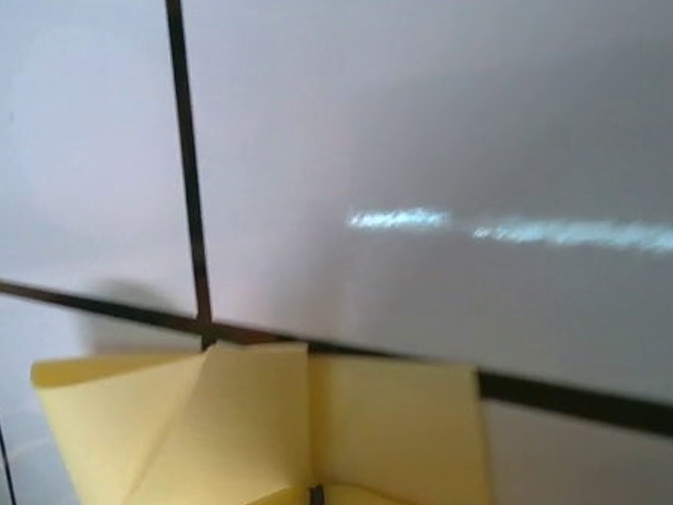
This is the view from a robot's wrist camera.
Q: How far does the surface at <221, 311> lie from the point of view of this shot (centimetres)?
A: 10
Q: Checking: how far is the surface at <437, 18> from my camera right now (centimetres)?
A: 7
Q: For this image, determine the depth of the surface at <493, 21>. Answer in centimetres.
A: 7
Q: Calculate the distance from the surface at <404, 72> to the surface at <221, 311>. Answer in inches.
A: 2
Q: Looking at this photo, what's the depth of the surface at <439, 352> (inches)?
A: 3
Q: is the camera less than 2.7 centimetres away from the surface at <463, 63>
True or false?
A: False.
